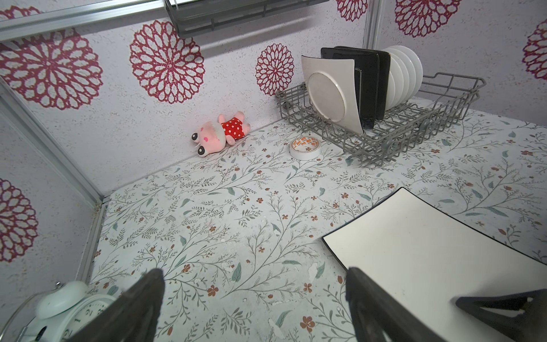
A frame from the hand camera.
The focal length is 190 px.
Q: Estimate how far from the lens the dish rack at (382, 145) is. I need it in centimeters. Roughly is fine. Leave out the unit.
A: 46
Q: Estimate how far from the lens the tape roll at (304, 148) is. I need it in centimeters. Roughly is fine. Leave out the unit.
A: 57
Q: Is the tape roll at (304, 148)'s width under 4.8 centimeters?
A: nope
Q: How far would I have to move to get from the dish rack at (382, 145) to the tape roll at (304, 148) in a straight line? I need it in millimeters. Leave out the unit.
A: 196
